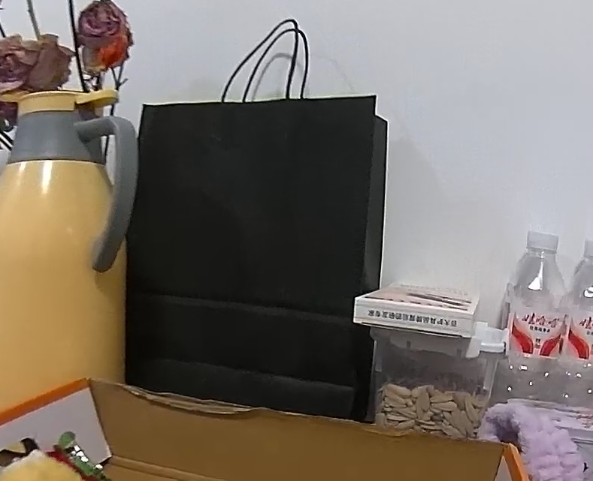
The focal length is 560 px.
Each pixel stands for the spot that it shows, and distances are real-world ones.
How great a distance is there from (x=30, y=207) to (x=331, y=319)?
27.3cm

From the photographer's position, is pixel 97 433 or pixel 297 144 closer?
pixel 97 433

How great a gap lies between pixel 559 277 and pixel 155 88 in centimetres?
50.9

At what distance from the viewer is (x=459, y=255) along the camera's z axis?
1.876ft

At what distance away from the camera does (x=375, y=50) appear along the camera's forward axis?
0.60m

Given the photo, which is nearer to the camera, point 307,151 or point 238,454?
point 238,454

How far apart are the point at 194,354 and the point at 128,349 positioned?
0.258 ft

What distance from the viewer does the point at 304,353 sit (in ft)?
1.63

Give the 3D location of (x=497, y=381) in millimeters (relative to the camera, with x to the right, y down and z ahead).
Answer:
(196, 129, 504)

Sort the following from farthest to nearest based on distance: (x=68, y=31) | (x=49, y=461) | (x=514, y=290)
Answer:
1. (x=68, y=31)
2. (x=514, y=290)
3. (x=49, y=461)

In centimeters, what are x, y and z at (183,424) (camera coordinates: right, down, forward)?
(-8.4, 13.3, 38.9)

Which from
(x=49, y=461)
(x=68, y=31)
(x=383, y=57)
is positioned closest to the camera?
(x=49, y=461)

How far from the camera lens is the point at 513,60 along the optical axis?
1.829 ft

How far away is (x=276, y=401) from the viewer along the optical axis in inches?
19.68

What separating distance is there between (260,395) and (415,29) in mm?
426

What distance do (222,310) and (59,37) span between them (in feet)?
1.61

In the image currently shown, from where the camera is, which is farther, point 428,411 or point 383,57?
point 383,57

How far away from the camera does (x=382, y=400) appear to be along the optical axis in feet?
1.54

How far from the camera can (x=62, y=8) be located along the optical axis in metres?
0.72

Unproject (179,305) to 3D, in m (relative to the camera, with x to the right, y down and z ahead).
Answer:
(-0.115, 0.061, 0.538)

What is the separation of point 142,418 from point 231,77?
1.351 feet

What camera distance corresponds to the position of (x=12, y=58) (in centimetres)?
47.2

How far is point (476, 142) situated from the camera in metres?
0.57
